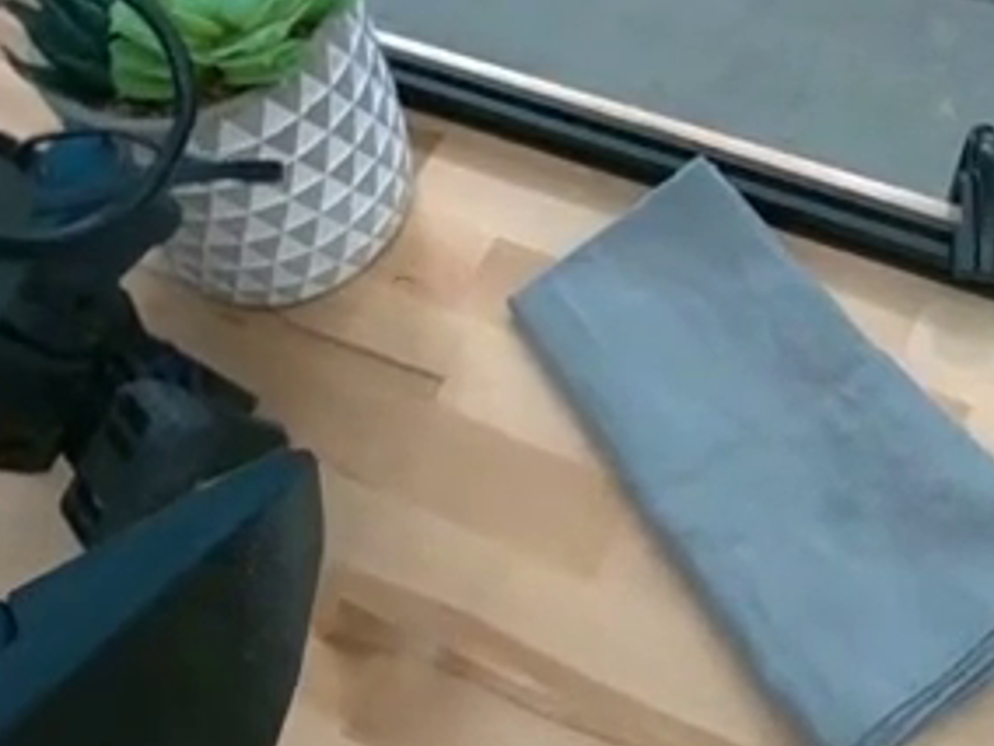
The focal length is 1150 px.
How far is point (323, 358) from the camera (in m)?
0.506
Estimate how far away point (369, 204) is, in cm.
50.5
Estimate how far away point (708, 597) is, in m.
0.431
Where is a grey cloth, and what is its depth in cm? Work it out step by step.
Pixel: (855, 534)
Edge pixels: (623, 219), (971, 689)
Span in pixels = √((971 − 623)² + (689 − 219)²) = 585 px
Actual span ≈ 23.6 cm
Depth = focal length × actual span ÷ span in pixels = 1150 × 23.6 ÷ 585 = 46.4 cm
